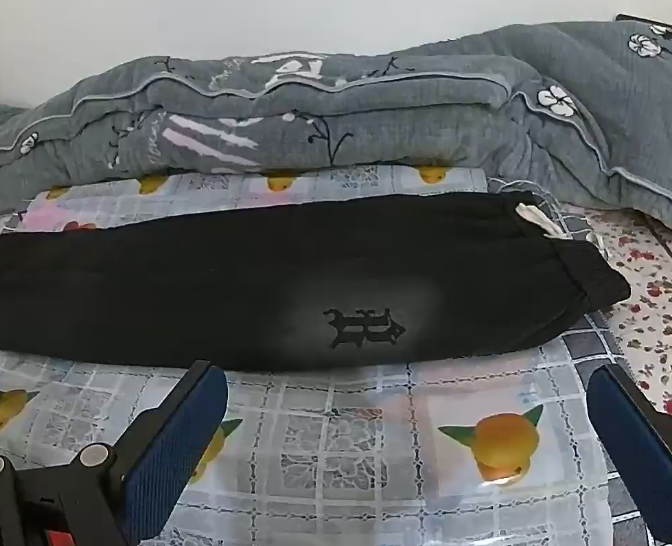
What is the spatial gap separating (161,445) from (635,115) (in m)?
0.66

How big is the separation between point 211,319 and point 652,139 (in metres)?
0.60

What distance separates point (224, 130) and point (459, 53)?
0.47m

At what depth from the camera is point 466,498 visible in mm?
264

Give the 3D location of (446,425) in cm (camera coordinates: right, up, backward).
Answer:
(8.2, -11.9, -30.7)

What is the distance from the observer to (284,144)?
625 mm

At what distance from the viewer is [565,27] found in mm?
621

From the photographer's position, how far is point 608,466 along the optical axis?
9.95 inches

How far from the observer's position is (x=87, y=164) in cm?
72.4

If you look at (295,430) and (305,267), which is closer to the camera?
(295,430)

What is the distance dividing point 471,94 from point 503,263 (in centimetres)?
28.6

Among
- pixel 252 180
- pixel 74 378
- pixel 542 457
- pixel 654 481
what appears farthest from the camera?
pixel 252 180

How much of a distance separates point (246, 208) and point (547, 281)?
43.8cm

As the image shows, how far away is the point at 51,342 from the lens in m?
0.41

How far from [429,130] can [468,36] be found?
0.33 meters

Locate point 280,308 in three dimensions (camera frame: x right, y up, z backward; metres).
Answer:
(-0.053, -0.033, -0.401)

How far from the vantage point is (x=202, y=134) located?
25.00 inches

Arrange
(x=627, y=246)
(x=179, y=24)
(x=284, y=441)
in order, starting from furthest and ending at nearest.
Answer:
(x=179, y=24), (x=627, y=246), (x=284, y=441)

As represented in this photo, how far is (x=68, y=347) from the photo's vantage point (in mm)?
402

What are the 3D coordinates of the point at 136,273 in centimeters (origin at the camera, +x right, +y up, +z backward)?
(-24.6, -0.4, -47.9)

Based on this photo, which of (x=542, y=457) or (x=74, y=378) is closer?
(x=542, y=457)

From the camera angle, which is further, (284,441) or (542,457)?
(284,441)

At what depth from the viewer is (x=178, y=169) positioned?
2.273ft
